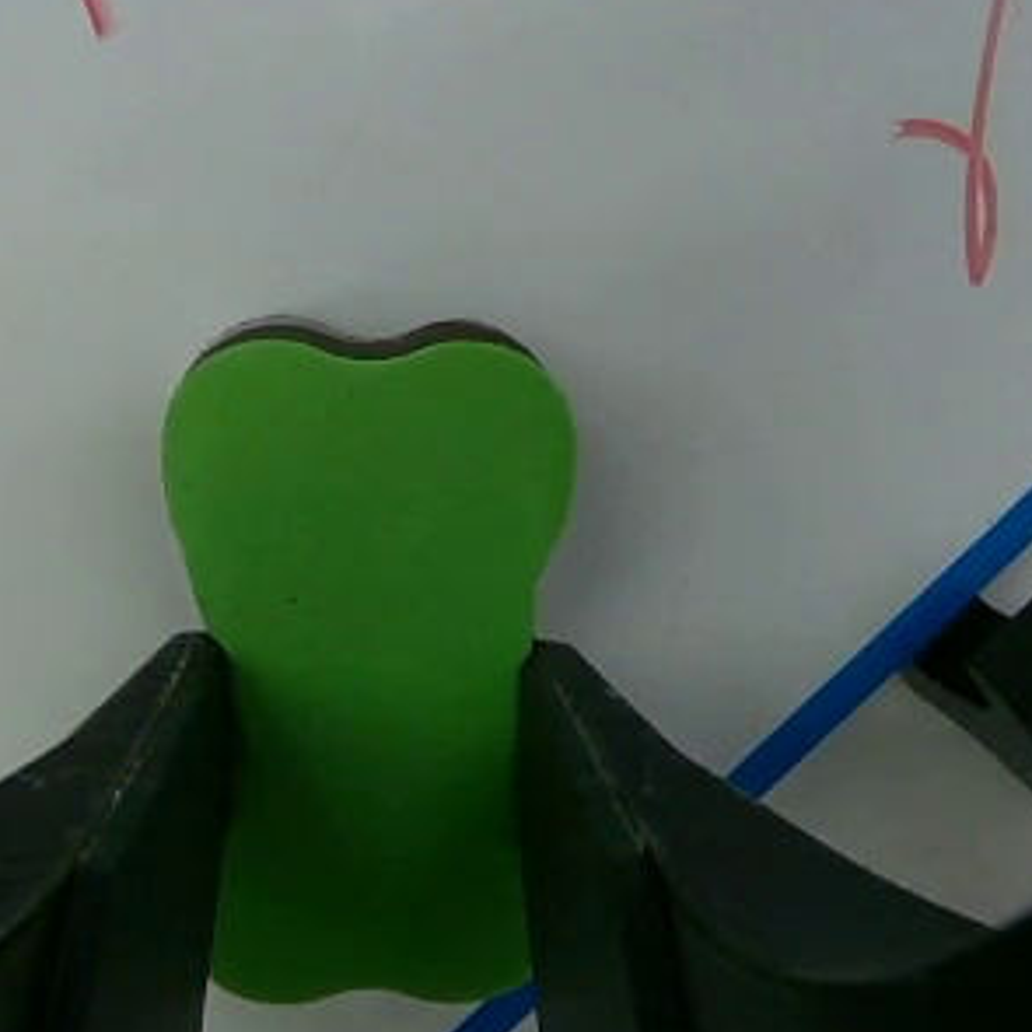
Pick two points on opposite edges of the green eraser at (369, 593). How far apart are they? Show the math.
True span ≈ 7.0 cm
Edges: (369, 344), (369, 991)
Apparent span = 991 - 344 = 647 px
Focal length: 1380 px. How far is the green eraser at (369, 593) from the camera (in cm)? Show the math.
Depth = focal length · true span / apparent span = 1380 · 7.0 / 647 = 14.9 cm
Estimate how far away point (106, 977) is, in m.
0.085
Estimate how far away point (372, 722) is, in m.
0.140
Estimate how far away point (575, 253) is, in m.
0.144
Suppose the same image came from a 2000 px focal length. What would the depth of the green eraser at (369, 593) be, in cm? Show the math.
Depth = focal length · true span / apparent span = 2000 · 7.0 / 647 = 21.6 cm
